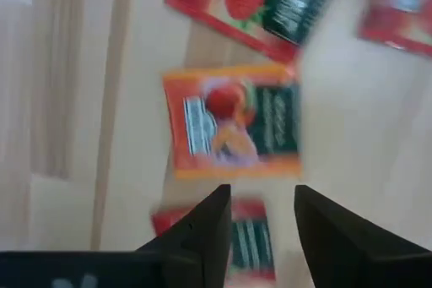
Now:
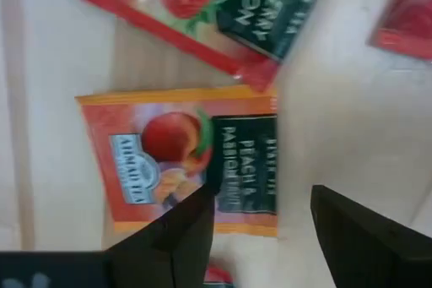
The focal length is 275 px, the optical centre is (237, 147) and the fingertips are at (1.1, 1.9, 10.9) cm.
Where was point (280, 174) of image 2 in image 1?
[301, 127]
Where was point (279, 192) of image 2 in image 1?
[300, 141]
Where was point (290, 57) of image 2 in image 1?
[306, 44]
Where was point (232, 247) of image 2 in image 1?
[265, 188]
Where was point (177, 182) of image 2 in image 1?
[229, 135]
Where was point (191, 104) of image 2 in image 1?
[240, 77]
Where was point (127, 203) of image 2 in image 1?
[189, 153]
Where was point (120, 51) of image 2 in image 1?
[192, 41]
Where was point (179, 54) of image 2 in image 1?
[233, 43]
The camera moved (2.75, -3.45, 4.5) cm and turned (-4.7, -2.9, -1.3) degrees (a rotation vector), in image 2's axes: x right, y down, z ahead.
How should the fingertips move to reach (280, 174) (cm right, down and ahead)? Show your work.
Same point in image 1: (301, 127)
Lens distortion: small
Without the rotation = (301, 127) rotated by (4.7, 2.9, 1.3) degrees = (317, 105)
Disparity in y = 105 - 174 = -69 px
Pixels from centre = 105 - 147 = -42 px
Depth = (focal length × move down - pixels from centre × move ahead) / disparity = (275 × (-3.45) - (-42) × 4.5) / (-69) = (-948.75 - (-189)) / (-69) = -759.75 / (-69) = 11.0 cm
Right of the camera = (x - centre x) × depth / focal length = (280 - 237) × 11.0 / 275 = 1.7 cm
Down from the camera = (y - centre y) × depth / focal length = (174 - 147) × 11.0 / 275 = 1.1 cm
Offset = (right, down, depth) - fingertips = (1.7, 1.1, 11.0) - (1.1, 1.9, 10.9) = (0.6, -0.8, 0.1) cm
Between the fingers? yes
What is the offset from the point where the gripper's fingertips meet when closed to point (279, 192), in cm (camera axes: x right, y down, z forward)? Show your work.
Same point in image 1: (300, 141)
Lens distortion: small
Without the rotation = (300, 141) rotated by (4.7, 2.9, 1.3) degrees = (316, 120)
Disparity in y = 120 - 192 = -72 px
Pixels from centre = 120 - 147 = -27 px
Depth = (focal length × move down - pixels from centre × move ahead) / disparity = (275 × (-3.45) - (-27) × 4.5) / (-72) = (-948.75 - (-121.5)) / (-72) = -827.25 / (-72) = 11.5 cm
Right of the camera = (x - centre x) × depth / focal length = (279 - 237) × 11.5 / 275 = 1.8 cm
Down from the camera = (y - centre y) × depth / focal length = (192 - 147) × 11.5 / 275 = 1.9 cm
Offset = (right, down, depth) - fingertips = (1.8, 1.9, 11.5) - (1.1, 1.9, 10.9) = (0.7, 0.0, 0.6) cm
Between the fingers? maybe
